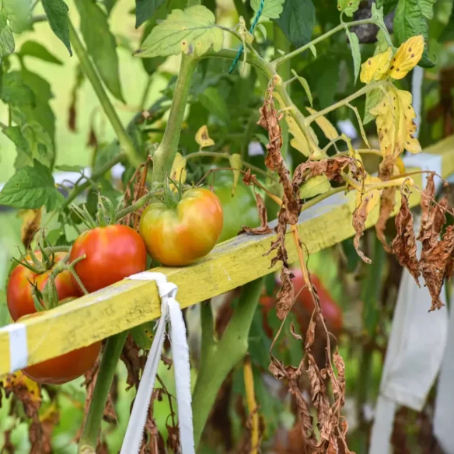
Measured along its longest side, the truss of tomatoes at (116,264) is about 8.4in.
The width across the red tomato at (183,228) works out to 2.7in.
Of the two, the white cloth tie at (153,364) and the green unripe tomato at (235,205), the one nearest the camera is the white cloth tie.
